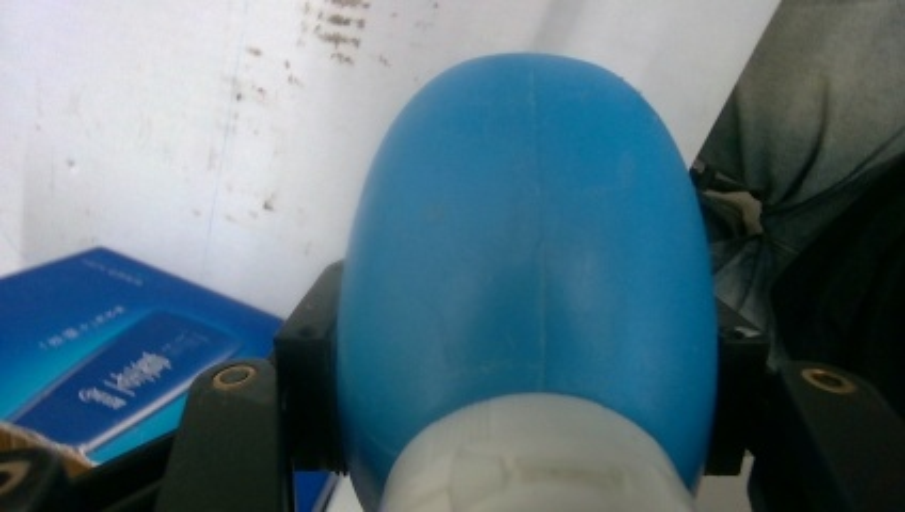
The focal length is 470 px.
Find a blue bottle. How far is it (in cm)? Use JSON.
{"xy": [530, 289], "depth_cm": 6.7}
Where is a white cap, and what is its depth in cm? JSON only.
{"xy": [530, 453], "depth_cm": 5.4}
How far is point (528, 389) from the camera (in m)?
0.064
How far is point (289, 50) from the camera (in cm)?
29.7
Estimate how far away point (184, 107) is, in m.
0.318
